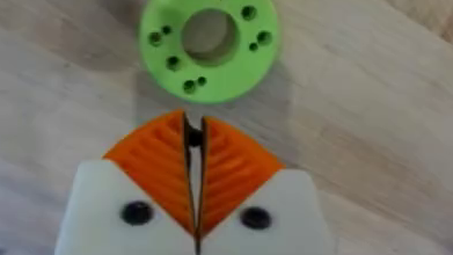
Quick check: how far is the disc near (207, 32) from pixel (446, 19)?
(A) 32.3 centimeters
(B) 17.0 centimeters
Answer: B
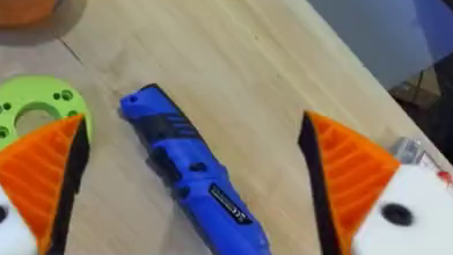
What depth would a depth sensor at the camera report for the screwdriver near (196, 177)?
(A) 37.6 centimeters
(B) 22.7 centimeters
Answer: A
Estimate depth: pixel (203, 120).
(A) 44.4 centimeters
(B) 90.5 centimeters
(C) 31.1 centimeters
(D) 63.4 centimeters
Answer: A
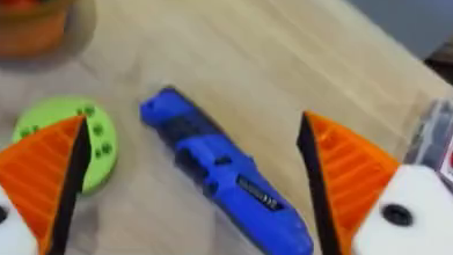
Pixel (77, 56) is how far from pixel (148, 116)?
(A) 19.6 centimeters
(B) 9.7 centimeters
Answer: B
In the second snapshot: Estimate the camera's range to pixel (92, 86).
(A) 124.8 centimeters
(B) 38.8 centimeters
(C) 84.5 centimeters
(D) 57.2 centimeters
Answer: B
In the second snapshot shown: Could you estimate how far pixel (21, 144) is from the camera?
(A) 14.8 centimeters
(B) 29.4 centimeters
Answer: A
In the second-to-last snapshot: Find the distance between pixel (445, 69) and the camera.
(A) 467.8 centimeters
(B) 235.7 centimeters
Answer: B
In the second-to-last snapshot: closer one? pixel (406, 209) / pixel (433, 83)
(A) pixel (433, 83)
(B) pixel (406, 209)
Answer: B
